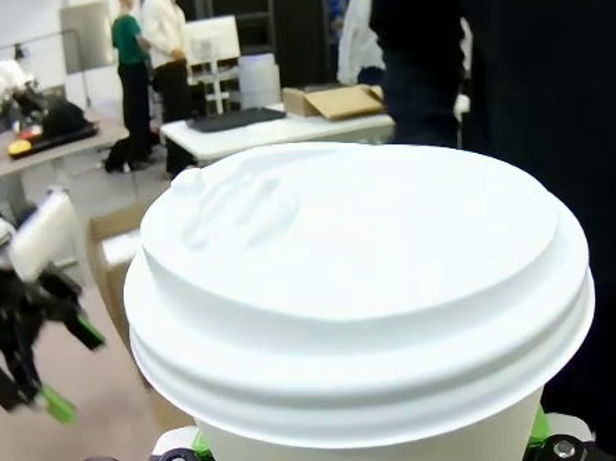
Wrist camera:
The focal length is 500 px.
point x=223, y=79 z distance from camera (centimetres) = 533.3
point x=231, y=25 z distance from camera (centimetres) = 500.6
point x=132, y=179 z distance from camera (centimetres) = 423.1
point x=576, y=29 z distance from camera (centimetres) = 29.7
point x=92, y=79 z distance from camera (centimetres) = 565.2
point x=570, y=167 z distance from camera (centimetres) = 34.5
